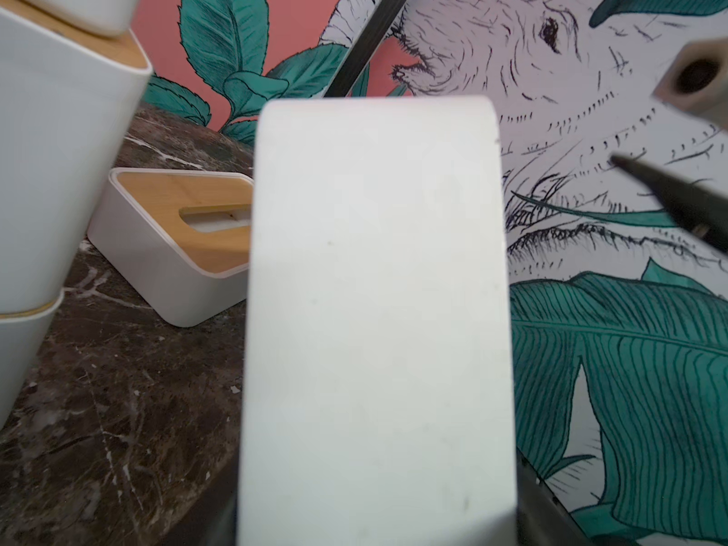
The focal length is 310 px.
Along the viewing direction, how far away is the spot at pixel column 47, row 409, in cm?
Roughly 17.4 centimetres.
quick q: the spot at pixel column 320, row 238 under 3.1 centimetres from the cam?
Nope
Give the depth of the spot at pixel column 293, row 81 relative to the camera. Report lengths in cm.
I'd say 64.0 centimetres.
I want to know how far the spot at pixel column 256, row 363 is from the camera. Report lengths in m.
Estimated at 0.067 metres.
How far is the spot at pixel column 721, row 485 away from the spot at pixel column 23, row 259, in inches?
About 25.2 inches, straight-line.
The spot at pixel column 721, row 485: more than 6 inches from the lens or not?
Yep
